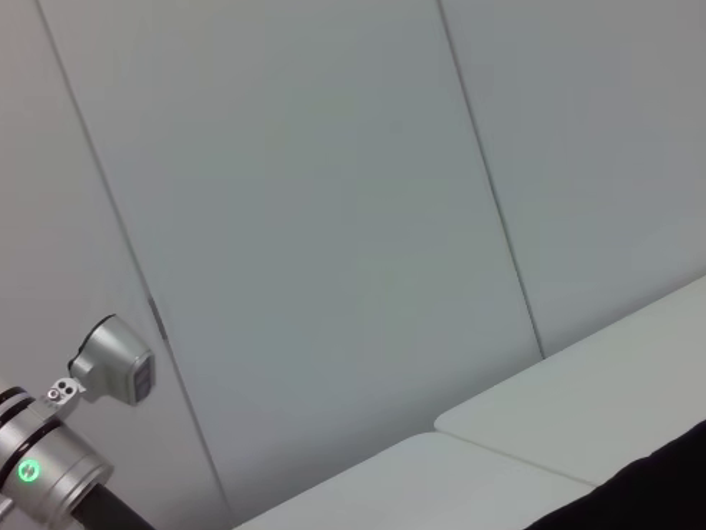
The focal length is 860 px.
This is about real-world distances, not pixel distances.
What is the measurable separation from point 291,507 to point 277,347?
16.0cm

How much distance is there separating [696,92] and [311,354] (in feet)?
1.91

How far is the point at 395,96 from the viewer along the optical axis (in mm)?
919

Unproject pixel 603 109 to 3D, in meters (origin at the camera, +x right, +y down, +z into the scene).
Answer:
(0.295, -0.183, 1.019)

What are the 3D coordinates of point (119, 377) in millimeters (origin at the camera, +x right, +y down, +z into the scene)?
(-159, 77, 599)

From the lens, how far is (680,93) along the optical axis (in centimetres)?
106.0

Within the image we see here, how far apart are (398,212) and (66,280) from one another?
0.34 metres

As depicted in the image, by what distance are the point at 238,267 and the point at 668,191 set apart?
54.6 cm

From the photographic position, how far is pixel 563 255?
3.316 ft

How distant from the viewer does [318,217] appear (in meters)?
0.90

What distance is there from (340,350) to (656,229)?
0.43 m

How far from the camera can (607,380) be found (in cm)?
86.5

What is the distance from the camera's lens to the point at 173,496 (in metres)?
0.86

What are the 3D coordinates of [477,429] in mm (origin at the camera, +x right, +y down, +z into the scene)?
(122, 161, 853)

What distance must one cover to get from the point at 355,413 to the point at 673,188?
487 mm

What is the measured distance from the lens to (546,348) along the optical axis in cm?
100.8

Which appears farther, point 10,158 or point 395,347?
point 395,347

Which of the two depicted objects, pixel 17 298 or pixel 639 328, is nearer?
pixel 17 298

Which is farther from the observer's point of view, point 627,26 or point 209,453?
point 627,26

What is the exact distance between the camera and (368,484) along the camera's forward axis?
2.651 ft

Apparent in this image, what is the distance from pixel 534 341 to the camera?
100.3 centimetres
